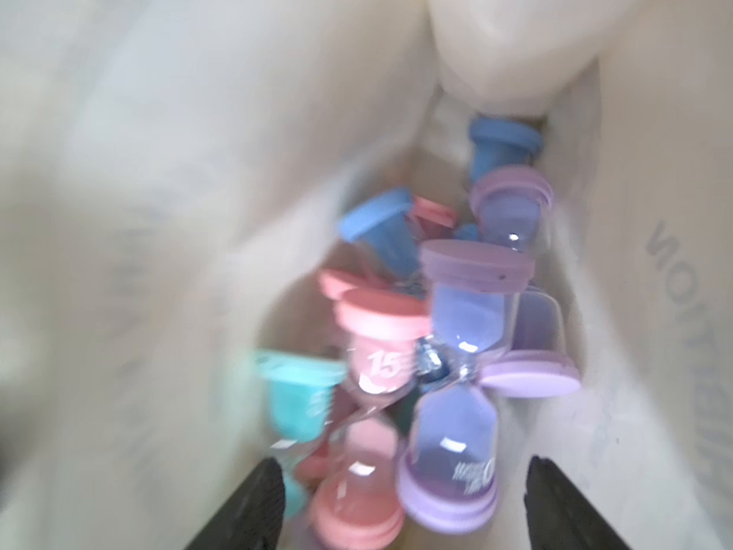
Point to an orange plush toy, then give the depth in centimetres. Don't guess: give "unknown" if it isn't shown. unknown
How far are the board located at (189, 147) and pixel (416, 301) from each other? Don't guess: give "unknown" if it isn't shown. unknown
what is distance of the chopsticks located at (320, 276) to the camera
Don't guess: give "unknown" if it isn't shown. unknown
